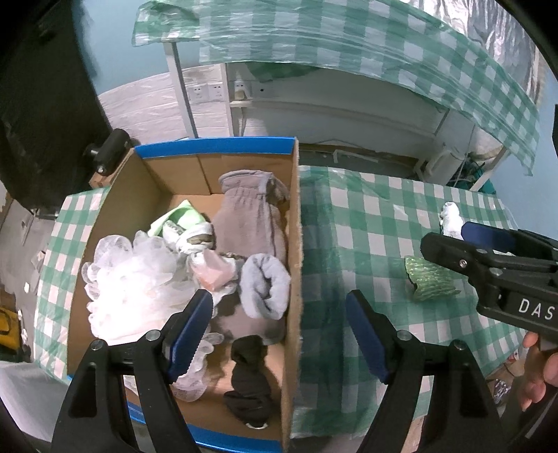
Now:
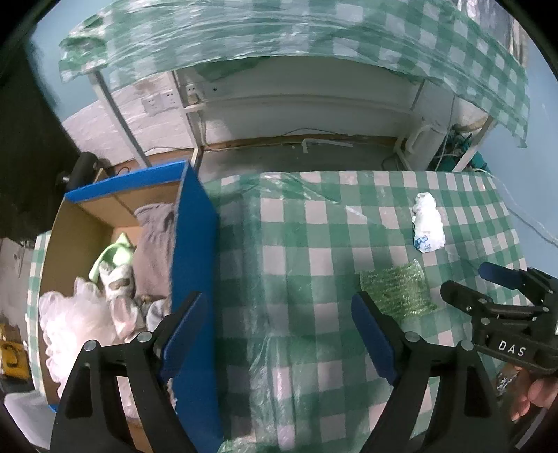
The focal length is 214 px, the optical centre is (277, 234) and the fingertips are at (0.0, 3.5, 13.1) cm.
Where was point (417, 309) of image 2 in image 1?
[447, 291]
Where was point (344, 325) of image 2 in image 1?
[394, 297]
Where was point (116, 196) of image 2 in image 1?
[199, 157]
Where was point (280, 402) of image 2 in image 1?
[348, 361]
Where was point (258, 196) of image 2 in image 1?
[328, 184]
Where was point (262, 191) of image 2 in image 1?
[330, 181]
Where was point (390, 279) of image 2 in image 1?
[426, 265]
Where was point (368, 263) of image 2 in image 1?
[410, 251]
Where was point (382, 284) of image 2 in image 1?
[421, 268]
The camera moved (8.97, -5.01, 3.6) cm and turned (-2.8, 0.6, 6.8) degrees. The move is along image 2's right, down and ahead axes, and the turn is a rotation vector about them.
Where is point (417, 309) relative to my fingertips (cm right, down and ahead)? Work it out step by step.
Same point in image 1: (447, 291)
Lens distortion: too large to triangulate
Estimated depth ~ 21.5 cm
Right of the camera ~ 17.6 cm
Down from the camera ~ 9.4 cm
From the fingertips = (right, down, depth) - fingertips = (17.6, 9.4, 21.5) - (0.0, 3.5, 13.1) = (17.6, 5.9, 8.4) cm
Is that point where the fingertips would close? no
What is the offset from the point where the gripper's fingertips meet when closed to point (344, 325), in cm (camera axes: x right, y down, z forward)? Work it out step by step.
Same point in image 1: (394, 297)
Lens distortion: large, but it has little effect on this depth
Without the rotation = (394, 297) rotated by (2.8, -0.6, -6.8) degrees = (396, 272)
Disparity in y = 272 - 325 = -53 px
Pixels from centre = 272 - 234 = 38 px
Depth = (focal length * move down - pixels from centre * move ahead) / disparity = (214 * (-5.01) - 38 * 3.6) / (-53) = (-1072.14 - 136.8) / (-53) = -1208.94 / (-53) = 22.8 cm
Right of the camera ~ 7.8 cm
Down from the camera ~ 10.7 cm
From the fingertips = (right, down, depth) - fingertips = (7.8, 10.7, 22.8) - (0.0, 3.5, 13.1) = (7.8, 7.2, 9.7) cm
Is that point where the fingertips would close? no
